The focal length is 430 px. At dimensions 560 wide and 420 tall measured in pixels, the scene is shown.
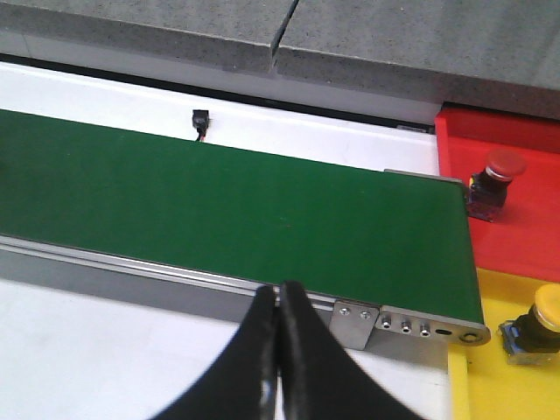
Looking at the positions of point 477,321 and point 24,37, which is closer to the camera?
point 477,321

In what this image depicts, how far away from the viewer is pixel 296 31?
1.820 feet

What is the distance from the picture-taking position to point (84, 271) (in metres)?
0.362

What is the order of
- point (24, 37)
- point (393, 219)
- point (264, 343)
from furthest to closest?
point (24, 37)
point (393, 219)
point (264, 343)

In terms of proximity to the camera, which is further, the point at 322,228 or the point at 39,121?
the point at 39,121

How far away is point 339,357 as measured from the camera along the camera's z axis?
0.078m

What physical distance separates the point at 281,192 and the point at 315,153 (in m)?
0.163

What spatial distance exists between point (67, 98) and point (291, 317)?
59.8cm

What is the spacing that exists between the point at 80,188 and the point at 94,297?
0.098 metres

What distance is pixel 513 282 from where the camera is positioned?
1.298ft

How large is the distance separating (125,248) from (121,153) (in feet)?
0.377

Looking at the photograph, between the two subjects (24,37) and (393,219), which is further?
(24,37)

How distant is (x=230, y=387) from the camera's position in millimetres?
68

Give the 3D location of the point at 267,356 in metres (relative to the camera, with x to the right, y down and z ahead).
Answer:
(-0.002, 0.029, 0.079)

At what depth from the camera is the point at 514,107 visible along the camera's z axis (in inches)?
20.49

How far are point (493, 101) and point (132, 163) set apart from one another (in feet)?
1.376

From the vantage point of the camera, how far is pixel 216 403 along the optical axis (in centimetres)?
6.4

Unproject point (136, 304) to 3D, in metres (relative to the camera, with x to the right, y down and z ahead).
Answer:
(-0.126, 0.093, 0.388)

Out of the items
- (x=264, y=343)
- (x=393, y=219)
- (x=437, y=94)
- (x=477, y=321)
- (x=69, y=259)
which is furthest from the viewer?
(x=437, y=94)

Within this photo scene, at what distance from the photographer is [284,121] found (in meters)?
0.582

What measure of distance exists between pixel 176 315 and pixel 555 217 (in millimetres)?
419

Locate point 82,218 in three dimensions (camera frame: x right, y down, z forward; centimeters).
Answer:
(-16.2, 1.5, 36.1)

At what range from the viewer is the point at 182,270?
13.19 inches
